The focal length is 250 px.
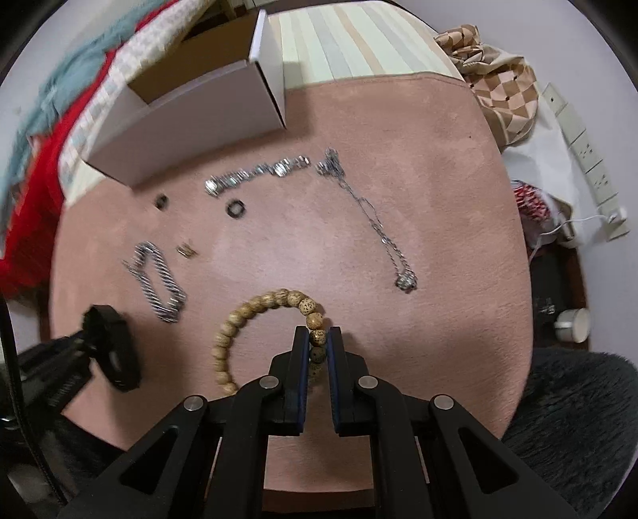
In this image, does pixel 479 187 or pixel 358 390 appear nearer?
pixel 358 390

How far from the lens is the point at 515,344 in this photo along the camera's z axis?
11.6cm

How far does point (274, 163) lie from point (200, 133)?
0.236ft

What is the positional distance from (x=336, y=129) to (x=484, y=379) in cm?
20.1

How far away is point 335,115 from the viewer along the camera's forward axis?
16.6 cm

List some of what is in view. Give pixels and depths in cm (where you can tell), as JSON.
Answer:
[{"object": "bead bracelet", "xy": [255, 308]}, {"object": "mat", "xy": [399, 139], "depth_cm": 15.4}]

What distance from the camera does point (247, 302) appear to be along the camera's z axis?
150 mm

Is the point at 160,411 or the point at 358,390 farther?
the point at 160,411

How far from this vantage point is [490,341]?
0.120m

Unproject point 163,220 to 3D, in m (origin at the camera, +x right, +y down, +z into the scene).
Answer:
(-0.131, -0.043, 0.176)

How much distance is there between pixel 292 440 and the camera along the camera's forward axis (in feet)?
0.425

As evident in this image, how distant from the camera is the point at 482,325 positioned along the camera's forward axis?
0.124m

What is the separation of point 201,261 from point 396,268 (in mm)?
131

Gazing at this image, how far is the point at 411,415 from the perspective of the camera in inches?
2.50

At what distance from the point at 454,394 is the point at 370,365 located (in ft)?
0.192

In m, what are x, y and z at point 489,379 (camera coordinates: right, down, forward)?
(0.109, 0.068, 0.116)

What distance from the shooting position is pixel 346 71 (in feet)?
0.577

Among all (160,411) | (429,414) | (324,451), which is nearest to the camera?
(429,414)
